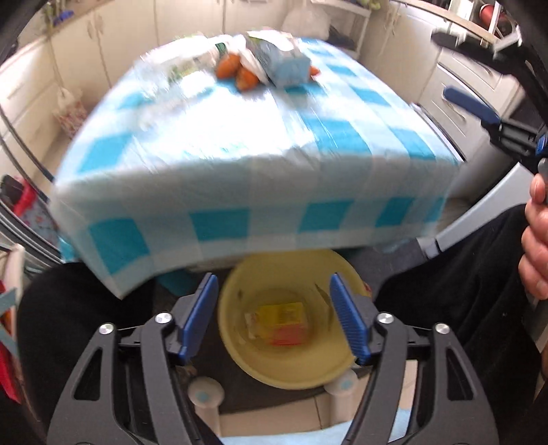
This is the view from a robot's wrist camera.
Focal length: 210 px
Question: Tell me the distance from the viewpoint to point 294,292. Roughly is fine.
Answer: 0.45 meters

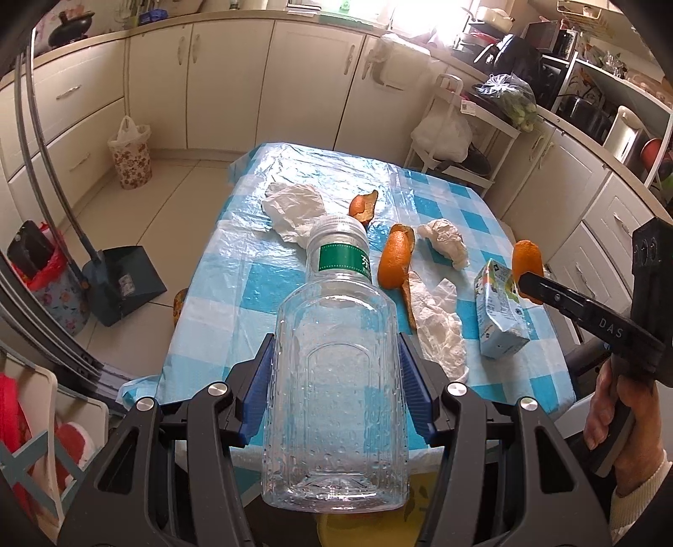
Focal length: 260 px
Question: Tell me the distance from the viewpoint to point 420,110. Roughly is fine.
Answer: 0.92 meters

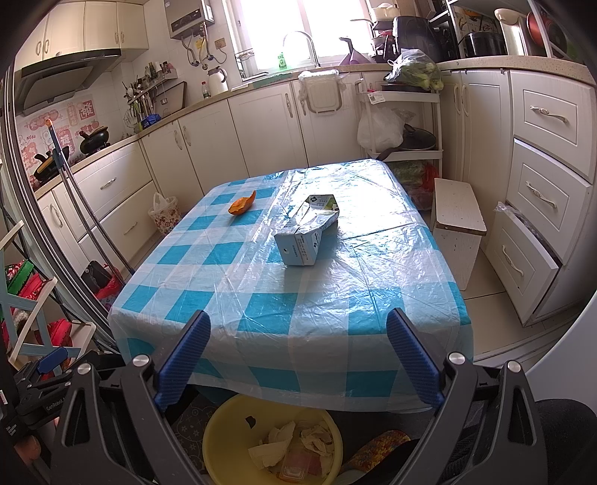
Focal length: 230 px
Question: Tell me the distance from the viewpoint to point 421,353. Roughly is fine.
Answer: 0.07 meters

